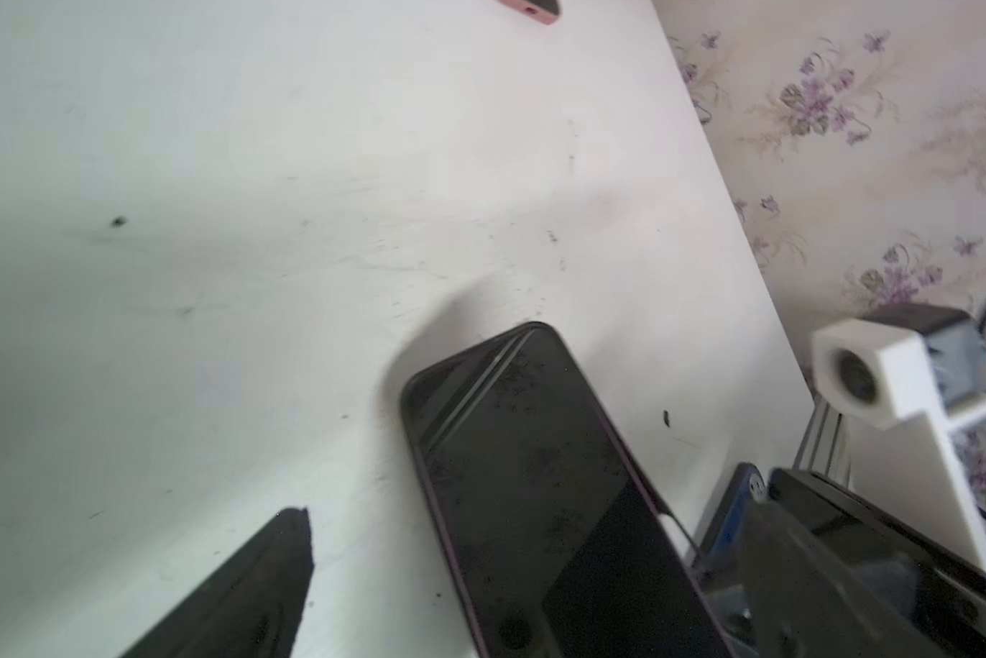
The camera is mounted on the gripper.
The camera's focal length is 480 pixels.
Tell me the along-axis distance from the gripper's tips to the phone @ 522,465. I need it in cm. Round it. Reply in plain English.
Measured along the approach axis, the fingertips are short of the phone @ 522,465 by 7 cm.
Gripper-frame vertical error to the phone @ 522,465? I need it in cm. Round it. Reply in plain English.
The up/down offset of the phone @ 522,465 from the tool axis, in the end effector's frame, is 7 cm down.
